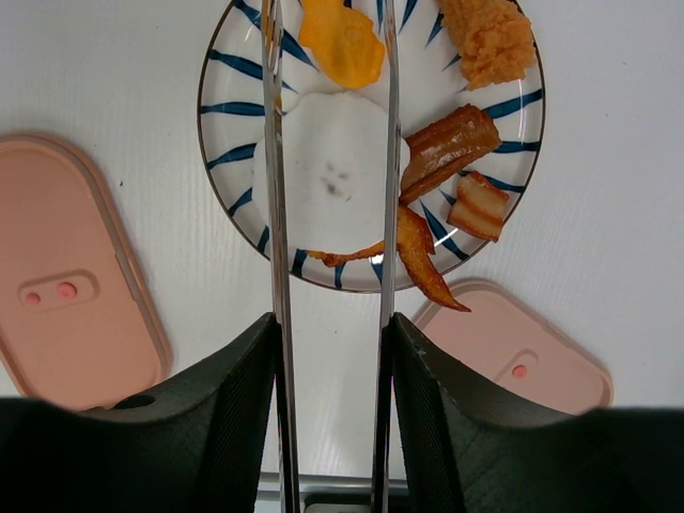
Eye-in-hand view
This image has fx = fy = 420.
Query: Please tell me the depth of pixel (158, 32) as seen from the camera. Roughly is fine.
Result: 23 centimetres
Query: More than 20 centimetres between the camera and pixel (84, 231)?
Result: Yep
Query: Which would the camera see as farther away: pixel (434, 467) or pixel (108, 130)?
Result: Pixel (108, 130)
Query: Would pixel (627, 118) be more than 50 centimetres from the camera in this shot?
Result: Nope
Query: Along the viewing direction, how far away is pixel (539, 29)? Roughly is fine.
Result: 25 centimetres
